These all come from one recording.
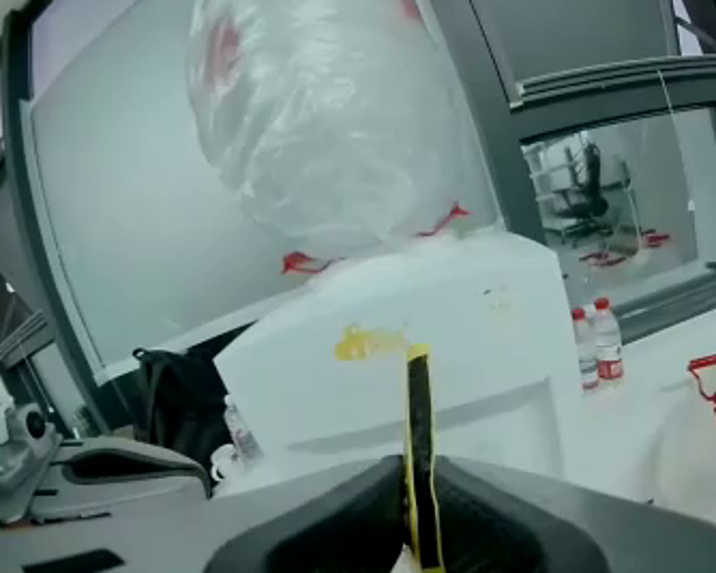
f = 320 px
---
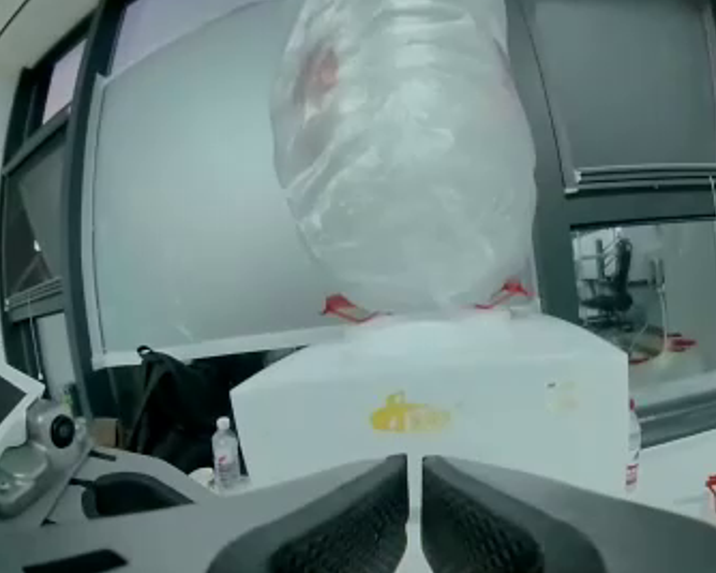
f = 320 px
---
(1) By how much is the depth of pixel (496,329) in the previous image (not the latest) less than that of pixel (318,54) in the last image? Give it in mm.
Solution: 45 millimetres
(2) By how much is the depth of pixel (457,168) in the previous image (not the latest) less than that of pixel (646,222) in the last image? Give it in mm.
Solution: 356 millimetres
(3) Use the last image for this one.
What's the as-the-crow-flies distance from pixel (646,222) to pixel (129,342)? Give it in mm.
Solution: 1847 millimetres
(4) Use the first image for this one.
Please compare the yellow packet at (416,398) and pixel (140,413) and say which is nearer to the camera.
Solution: the yellow packet at (416,398)
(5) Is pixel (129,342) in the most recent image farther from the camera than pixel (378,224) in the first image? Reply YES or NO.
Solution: YES
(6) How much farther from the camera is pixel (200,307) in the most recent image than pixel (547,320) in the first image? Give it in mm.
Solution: 882 millimetres
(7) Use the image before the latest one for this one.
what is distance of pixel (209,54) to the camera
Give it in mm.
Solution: 270 millimetres
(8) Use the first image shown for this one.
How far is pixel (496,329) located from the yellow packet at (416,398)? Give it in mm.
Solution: 136 millimetres
